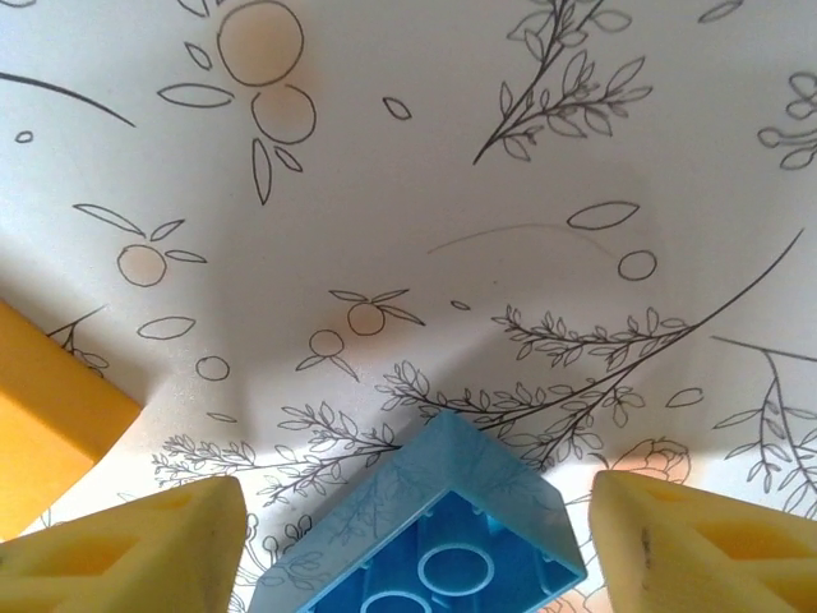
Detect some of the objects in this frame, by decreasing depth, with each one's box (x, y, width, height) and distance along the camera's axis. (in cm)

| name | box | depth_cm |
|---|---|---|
| orange block | [0, 301, 140, 239] | 8.5 |
| blue plastic toy brick | [249, 412, 337, 201] | 8.5 |

